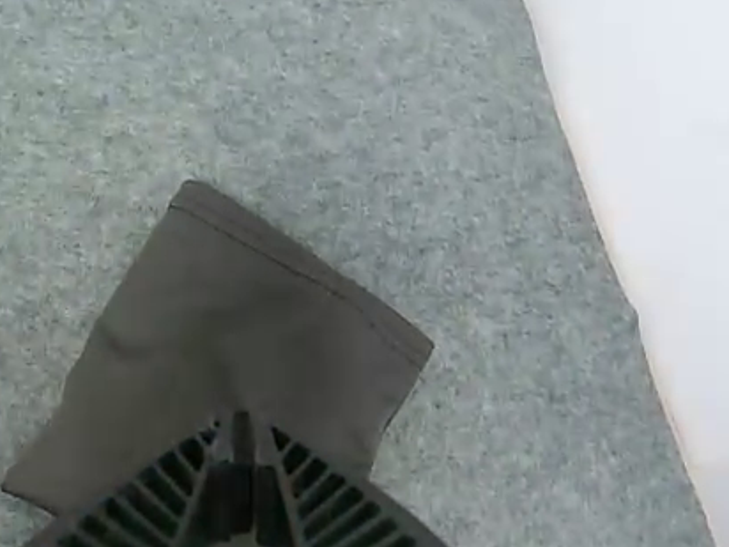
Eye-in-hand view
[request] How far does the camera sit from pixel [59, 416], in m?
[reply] 0.335 m
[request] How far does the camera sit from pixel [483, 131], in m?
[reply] 0.523 m
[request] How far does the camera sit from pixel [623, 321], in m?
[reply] 0.513 m
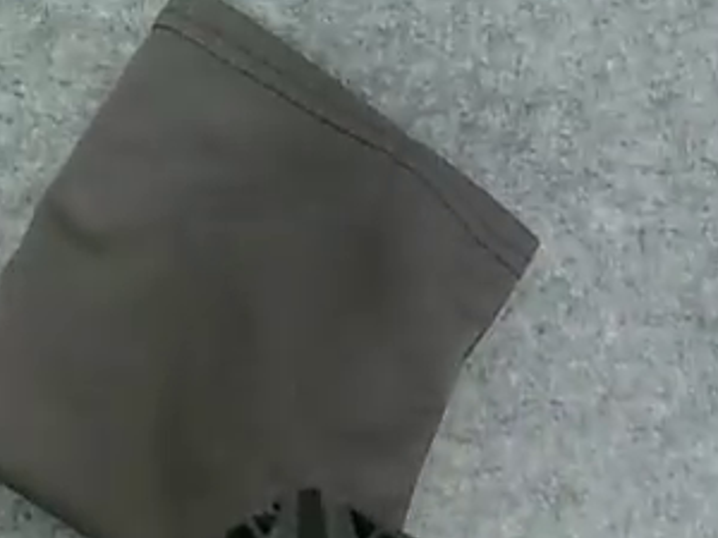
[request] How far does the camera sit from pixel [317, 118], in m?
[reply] 0.371 m
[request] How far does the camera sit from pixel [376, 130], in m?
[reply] 0.377 m
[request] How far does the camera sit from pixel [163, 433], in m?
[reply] 0.330 m
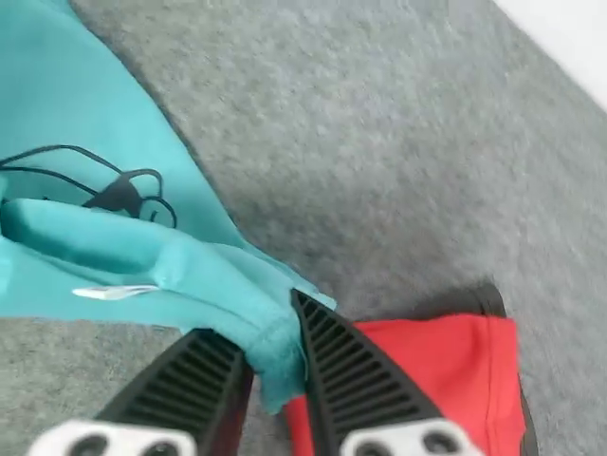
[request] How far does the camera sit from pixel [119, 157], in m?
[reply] 0.268 m
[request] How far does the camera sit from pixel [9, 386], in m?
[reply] 0.257 m
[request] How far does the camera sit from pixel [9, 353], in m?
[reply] 0.257 m
